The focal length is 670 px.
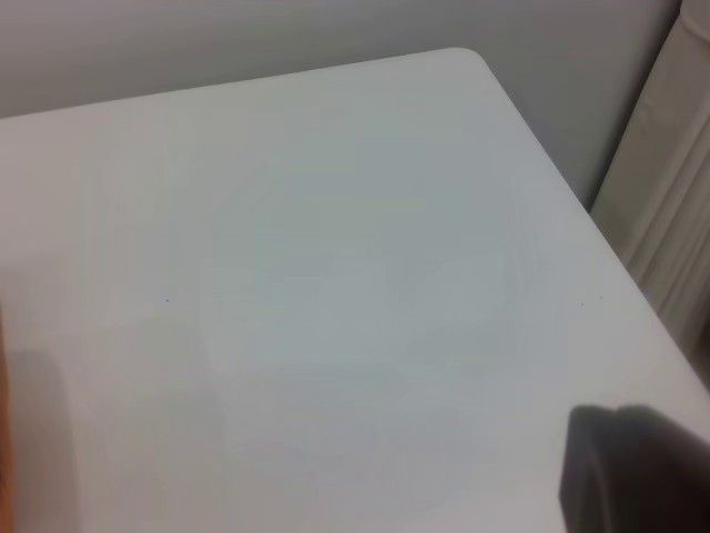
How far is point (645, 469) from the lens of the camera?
0.099m

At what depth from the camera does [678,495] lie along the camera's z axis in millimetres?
93

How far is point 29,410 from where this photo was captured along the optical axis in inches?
16.93

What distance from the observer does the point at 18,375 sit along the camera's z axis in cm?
44.5

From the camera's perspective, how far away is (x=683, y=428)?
407mm

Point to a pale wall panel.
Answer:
(671,189)

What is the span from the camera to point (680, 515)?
87mm

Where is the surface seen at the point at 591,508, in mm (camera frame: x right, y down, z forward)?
(37, 36, 105)

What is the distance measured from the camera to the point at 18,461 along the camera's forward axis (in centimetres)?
40.7

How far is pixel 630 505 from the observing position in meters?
0.089
